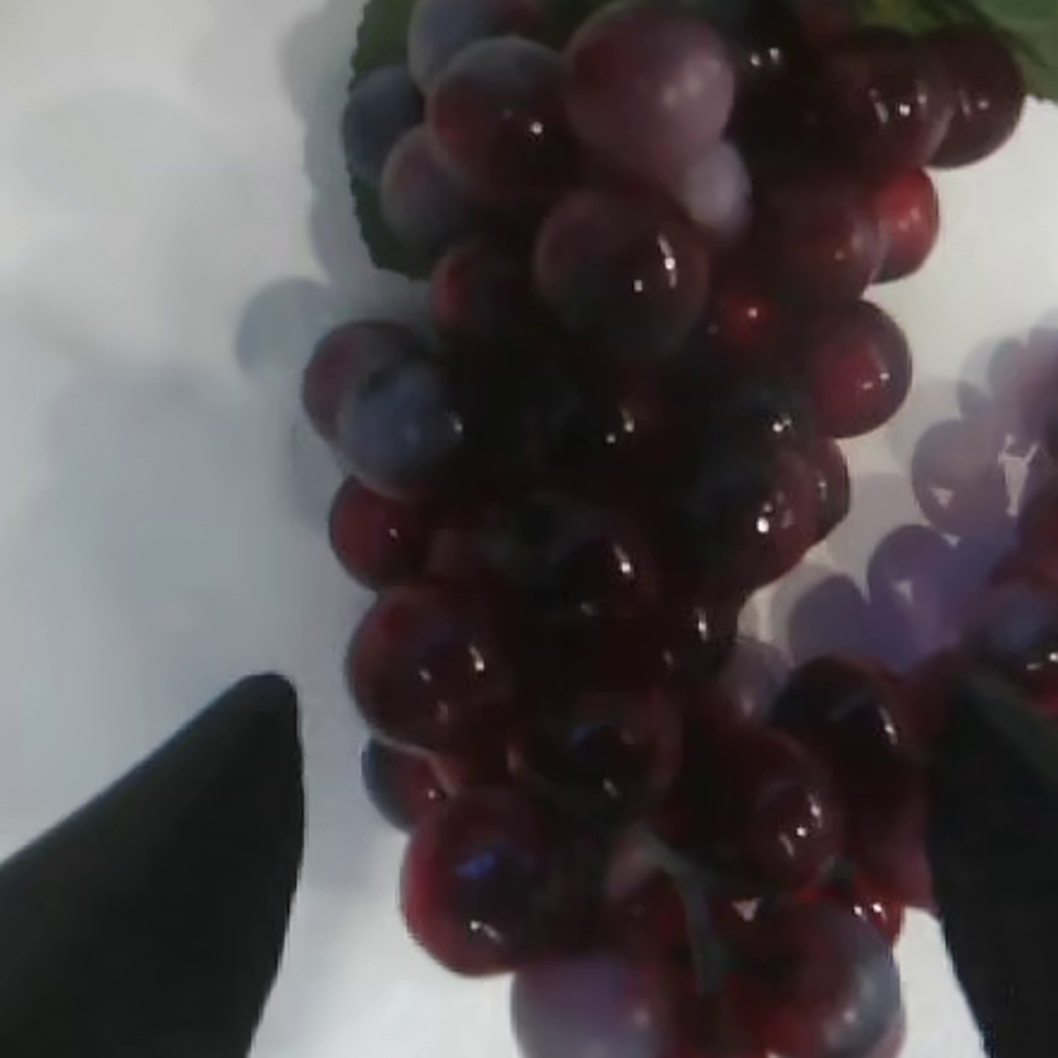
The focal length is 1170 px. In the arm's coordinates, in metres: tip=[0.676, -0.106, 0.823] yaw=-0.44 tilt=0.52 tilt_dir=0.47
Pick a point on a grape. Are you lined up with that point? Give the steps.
Grape: pixel (386, 106)
Spot straight below the gripper: (619, 755)
Gap right in the picture ≈ -0.018 m
Gap up in the picture ≈ 0.078 m
Picture right, in the arm's axes = (cos(yaw), sin(yaw)) = (cos(-0.44), sin(-0.44)) = (0.905, -0.426)
Picture up, in the arm's axes = (-sin(yaw), cos(yaw)) = (0.426, 0.905)
Move = gap right × picture right + gap up × picture up = -0.018 × (0.905, -0.426) + 0.078 × (0.426, 0.905) = (0.017, 0.078) m
Target = tip + move = (0.676, -0.106) + (0.017, 0.078) = (0.693, -0.028) m
Distance to move = √(0.017² + 0.078²) = 0.080 m
Lined up (within 0.02 m)? 0.080 ≥ 0.02, so no
